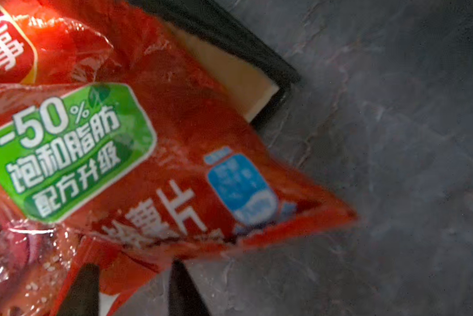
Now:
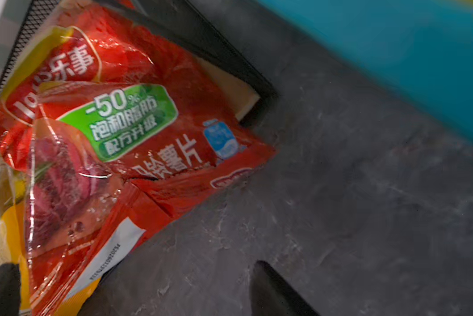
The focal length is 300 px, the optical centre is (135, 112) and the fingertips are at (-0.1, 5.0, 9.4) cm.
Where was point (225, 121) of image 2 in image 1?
[244, 151]
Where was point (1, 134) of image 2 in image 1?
out of view
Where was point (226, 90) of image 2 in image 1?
[226, 80]
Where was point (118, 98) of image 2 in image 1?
[53, 113]
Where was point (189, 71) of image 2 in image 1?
[167, 55]
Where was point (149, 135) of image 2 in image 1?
[108, 181]
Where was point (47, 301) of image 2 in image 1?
out of view
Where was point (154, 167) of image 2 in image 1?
[122, 234]
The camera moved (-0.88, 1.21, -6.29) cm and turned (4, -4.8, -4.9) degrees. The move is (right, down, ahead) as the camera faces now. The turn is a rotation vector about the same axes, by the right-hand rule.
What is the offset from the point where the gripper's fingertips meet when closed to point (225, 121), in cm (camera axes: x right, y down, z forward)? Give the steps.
In image 1: (244, 151)
Lens distortion: small
With the camera's turn undone = (244, 151) rotated by (-4, 4.8, 4.9) degrees = (270, 185)
Parallax in y = 185 - 121 = 64 px
Pixels from centre = 185 - 112 = 73 px
Depth = (focal length * move down - pixels from centre * move ahead) / parallax = (300 * 1.21 - 73 * (-6.29)) / 64 = (363 - (-459.17)) / 64 = 822.17 / 64 = 12.8 cm
Right of the camera = (x - centre x) * depth / focal length = (225 - 135) * 12.8 / 300 = 3.8 cm
Down from the camera = (y - centre y) * depth / focal length = (121 - 112) * 12.8 / 300 = 0.4 cm
From the fingertips = (right, down, depth) - fingertips = (3.8, 0.4, 12.8) - (-0.1, 5.0, 9.4) = (3.9, -4.6, 3.4) cm
If I closed now, would that point be between the fingertips? no
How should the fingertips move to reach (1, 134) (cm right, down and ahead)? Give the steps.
In image 1: out of view, so can't triangulate
Estimated depth: about 21.3 cm
Right of the camera: about -9.5 cm
Down from the camera: about 1.4 cm
From the fingertips = (right, down, depth) - fingertips = (-9.5, 1.4, 21.3) - (-0.1, 5.0, 9.4) = (-9.4, -3.6, 11.9) cm
If I closed now, would that point be between the fingertips? no
